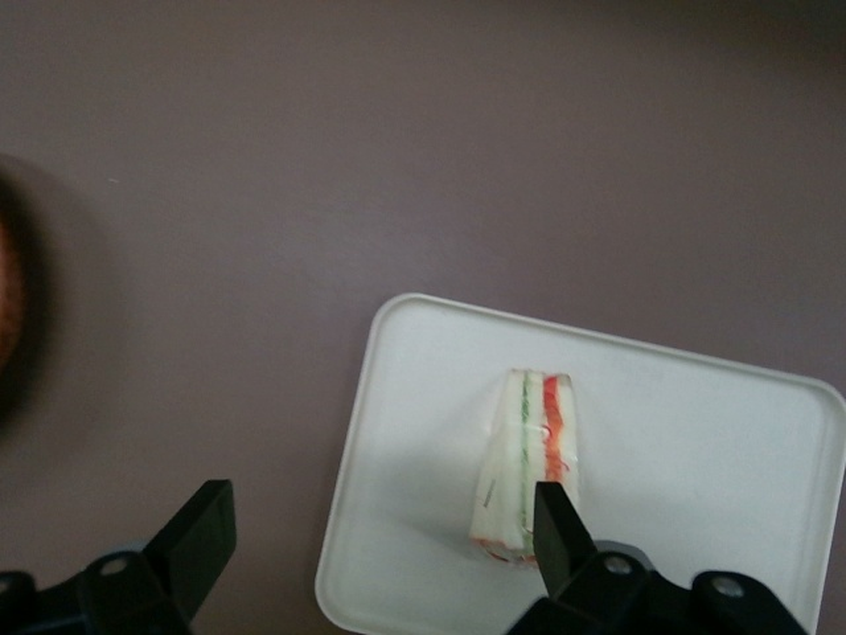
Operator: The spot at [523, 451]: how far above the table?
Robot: 4.8 centimeters
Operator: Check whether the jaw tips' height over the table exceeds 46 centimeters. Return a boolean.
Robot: false
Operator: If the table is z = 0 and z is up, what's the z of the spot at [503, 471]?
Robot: 4.4 centimeters
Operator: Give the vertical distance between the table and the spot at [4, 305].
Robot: 4.9 centimeters
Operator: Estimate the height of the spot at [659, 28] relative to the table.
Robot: 0.0 centimeters
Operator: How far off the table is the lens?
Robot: 41.3 centimeters
